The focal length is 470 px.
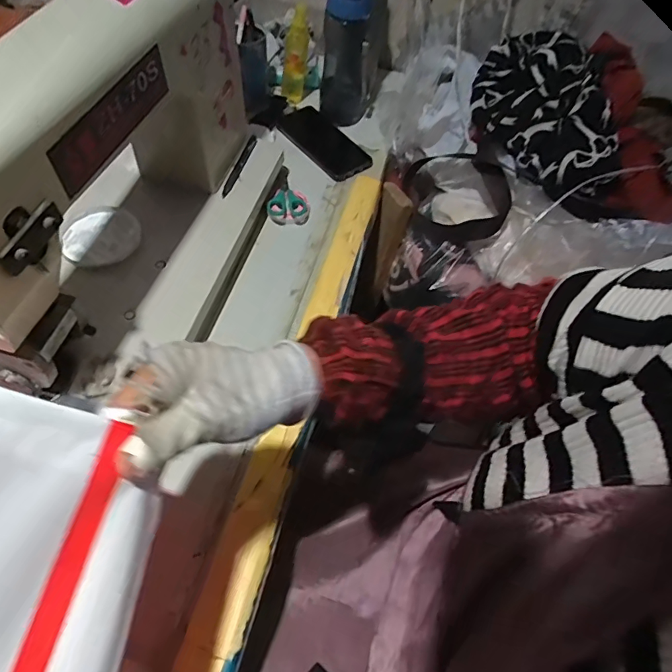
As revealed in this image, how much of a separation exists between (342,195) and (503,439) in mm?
469

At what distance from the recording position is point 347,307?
0.62 meters

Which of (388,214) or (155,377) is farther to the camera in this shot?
(388,214)

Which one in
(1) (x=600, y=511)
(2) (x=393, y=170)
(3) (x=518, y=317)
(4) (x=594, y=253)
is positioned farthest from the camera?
(2) (x=393, y=170)

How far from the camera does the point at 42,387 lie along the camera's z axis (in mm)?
445

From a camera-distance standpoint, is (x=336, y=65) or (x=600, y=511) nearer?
(x=600, y=511)

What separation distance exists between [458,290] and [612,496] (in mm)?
580

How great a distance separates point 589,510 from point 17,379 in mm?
458

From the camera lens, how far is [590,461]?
26.7cm

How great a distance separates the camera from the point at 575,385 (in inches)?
12.34

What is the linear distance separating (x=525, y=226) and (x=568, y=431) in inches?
19.35

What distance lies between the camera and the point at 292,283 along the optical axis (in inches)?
24.18

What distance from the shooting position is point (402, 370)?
32.4 centimetres

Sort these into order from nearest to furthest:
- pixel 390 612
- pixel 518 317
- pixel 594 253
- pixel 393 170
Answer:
1. pixel 518 317
2. pixel 390 612
3. pixel 594 253
4. pixel 393 170

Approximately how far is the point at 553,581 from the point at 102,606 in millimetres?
237

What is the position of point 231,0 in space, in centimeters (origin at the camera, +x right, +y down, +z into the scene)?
(-11.7, -37.4, 52.5)

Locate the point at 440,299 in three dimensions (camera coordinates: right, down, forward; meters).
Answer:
(0.175, -0.061, 0.787)

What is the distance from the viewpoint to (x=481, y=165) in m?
0.73

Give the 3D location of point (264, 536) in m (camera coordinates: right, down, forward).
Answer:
(-0.070, 0.195, 0.461)

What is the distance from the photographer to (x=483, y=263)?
75.7cm

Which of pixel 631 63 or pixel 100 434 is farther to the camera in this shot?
pixel 631 63

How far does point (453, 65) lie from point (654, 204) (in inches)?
16.35

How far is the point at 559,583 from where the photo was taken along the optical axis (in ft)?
0.81
